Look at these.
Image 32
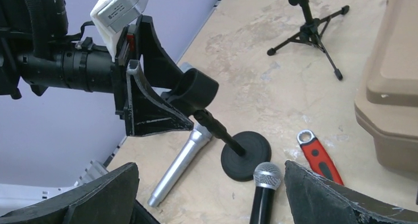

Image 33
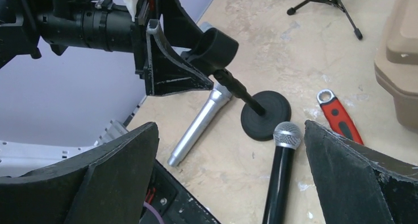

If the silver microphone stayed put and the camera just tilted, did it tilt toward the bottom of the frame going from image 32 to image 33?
Yes.
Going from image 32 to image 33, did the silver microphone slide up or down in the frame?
Up.
